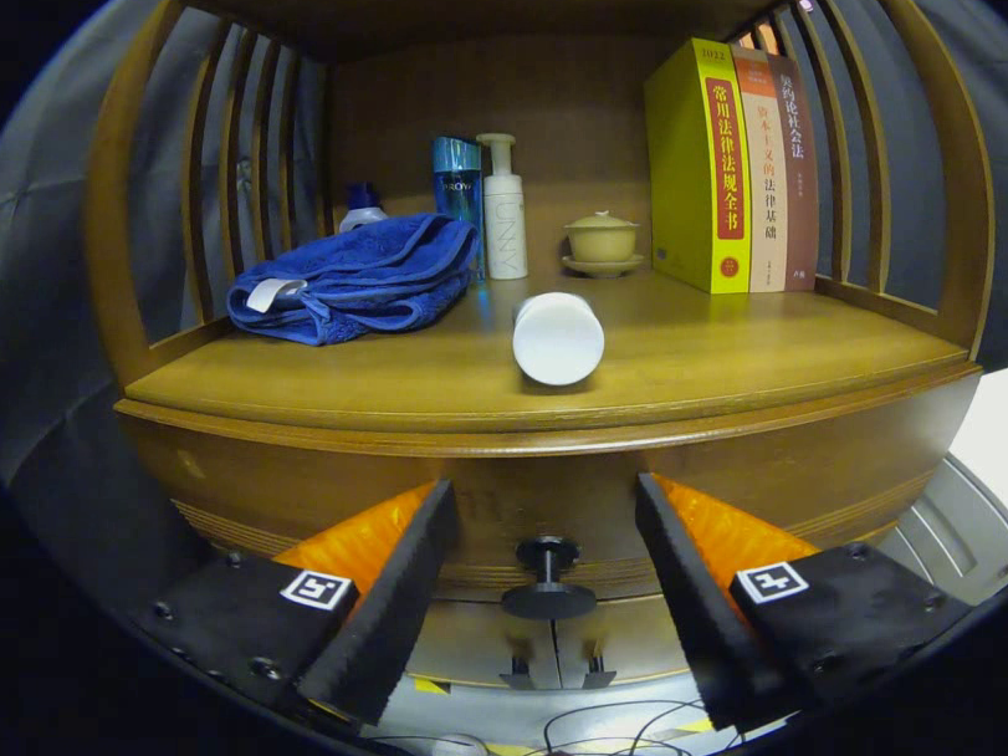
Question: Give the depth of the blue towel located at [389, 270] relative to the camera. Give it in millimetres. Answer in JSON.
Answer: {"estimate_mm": 262}

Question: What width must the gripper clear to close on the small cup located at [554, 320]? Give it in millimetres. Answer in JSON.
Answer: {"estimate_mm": 37}

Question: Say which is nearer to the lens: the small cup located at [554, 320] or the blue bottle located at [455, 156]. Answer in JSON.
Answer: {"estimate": "small cup"}

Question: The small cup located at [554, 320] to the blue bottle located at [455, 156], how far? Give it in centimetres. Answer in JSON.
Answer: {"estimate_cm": 32.4}

